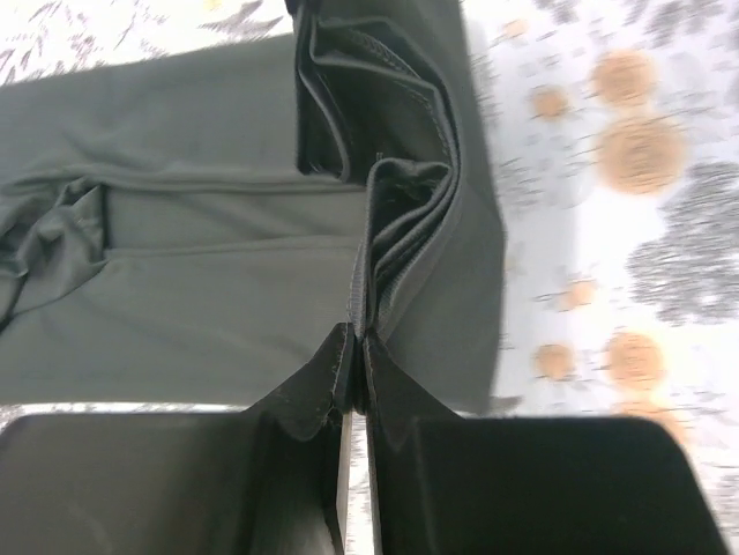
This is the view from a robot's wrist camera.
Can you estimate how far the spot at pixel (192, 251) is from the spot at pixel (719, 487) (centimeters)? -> 28.7 centimeters
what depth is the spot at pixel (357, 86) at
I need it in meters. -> 0.183 meters
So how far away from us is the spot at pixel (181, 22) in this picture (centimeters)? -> 29.8 centimeters
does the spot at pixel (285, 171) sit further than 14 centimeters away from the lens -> yes
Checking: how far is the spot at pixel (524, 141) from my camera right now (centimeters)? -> 24.6 centimeters
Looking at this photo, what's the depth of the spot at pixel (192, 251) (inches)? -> 11.2 inches
